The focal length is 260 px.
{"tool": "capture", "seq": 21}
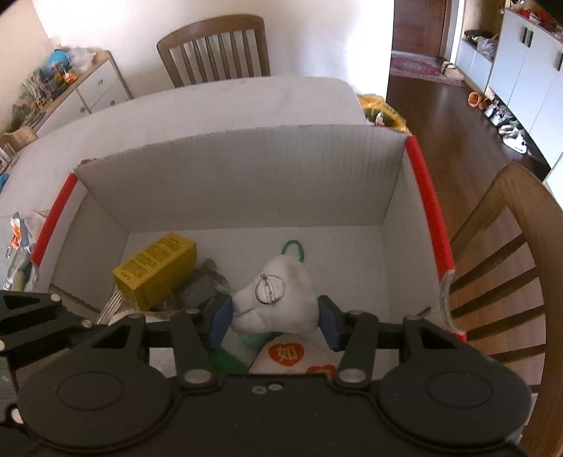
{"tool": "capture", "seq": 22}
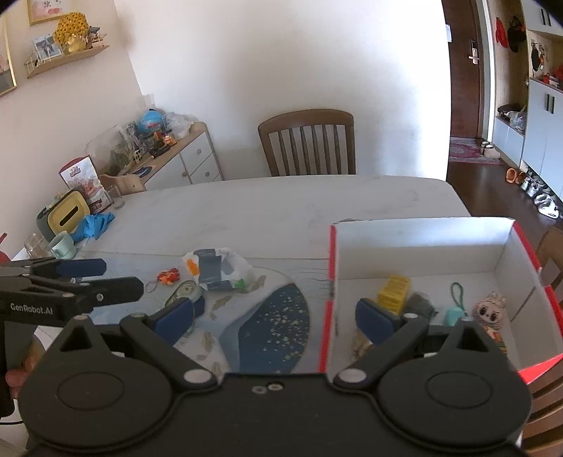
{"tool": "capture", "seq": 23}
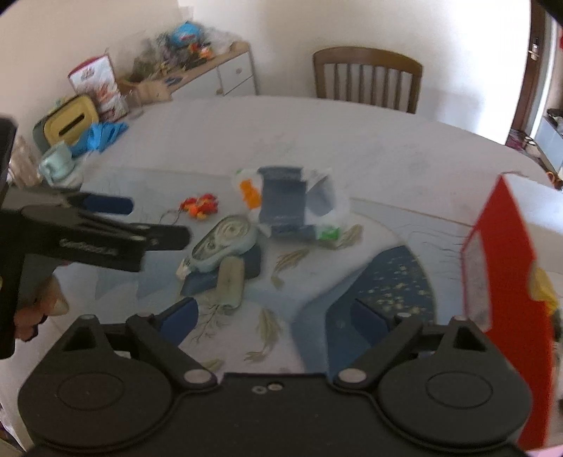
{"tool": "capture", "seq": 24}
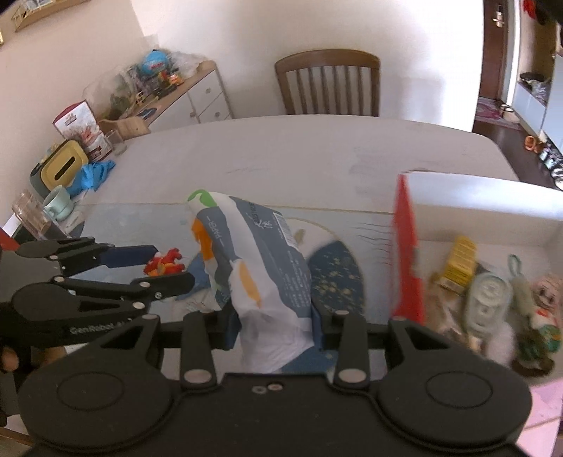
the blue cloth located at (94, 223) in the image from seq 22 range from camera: 70.5cm
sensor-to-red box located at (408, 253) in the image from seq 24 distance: 21.5cm
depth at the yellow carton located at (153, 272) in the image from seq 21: 18.4cm
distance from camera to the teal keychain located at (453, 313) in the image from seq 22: 27.7cm
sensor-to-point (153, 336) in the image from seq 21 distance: 8.2cm
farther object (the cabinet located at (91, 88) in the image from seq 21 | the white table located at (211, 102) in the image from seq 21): The cabinet
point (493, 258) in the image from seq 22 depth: 30.1cm
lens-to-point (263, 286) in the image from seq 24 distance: 11.2cm
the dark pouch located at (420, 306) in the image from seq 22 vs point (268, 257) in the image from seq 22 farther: Point (268, 257) in the image from seq 22
